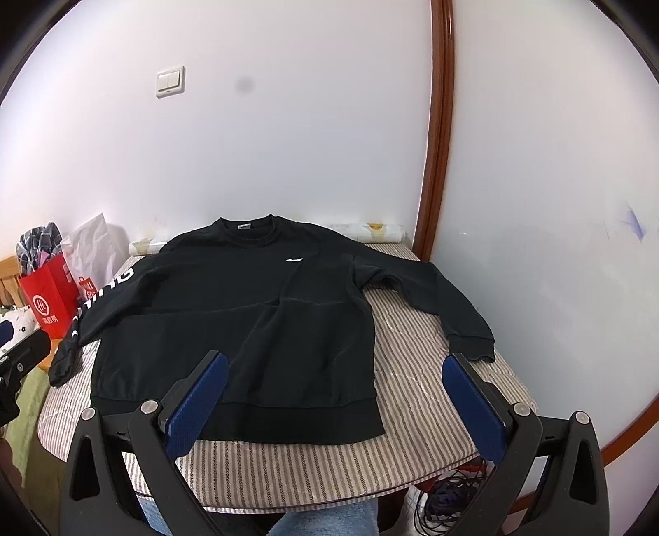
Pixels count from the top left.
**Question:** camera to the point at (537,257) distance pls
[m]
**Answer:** 0.441 m

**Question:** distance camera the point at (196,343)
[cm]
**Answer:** 38.1 cm

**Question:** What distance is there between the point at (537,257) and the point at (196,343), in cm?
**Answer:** 72.9 cm

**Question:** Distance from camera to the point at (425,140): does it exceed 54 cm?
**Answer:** Yes

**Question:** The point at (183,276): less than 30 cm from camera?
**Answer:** No

